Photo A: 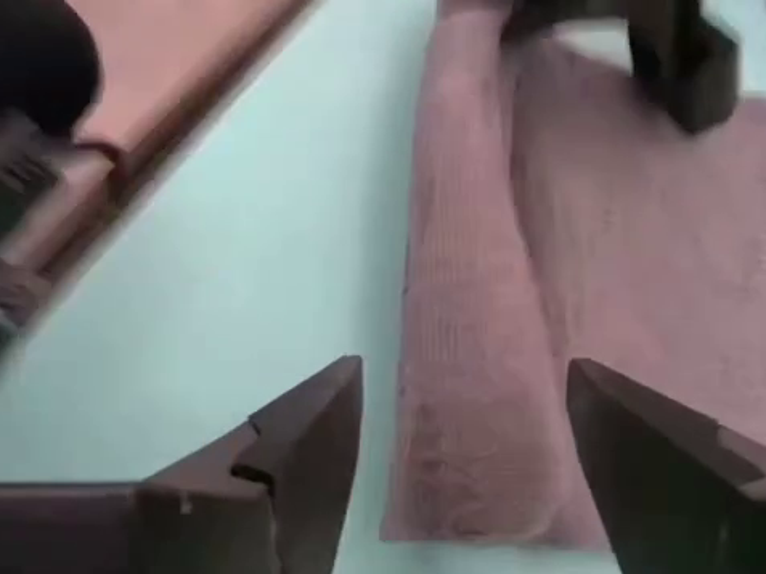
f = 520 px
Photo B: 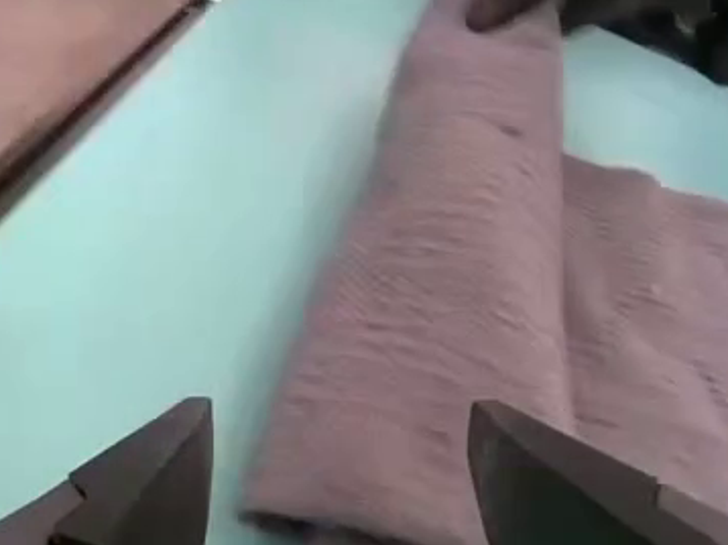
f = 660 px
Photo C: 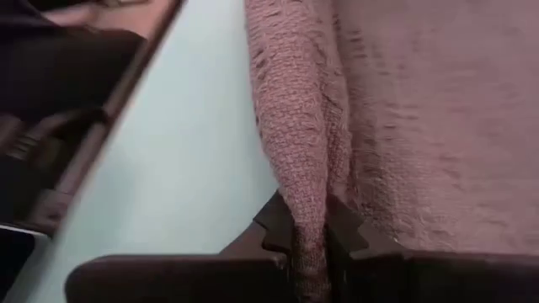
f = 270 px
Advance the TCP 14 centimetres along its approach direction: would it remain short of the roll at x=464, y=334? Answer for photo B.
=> No.
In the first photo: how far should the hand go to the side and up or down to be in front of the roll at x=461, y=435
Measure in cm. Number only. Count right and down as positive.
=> [0.4, 3.2]
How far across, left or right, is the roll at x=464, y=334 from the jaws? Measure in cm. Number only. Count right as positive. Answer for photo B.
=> 4.6
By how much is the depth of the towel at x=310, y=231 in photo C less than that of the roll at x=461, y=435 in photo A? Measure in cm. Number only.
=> 6.6
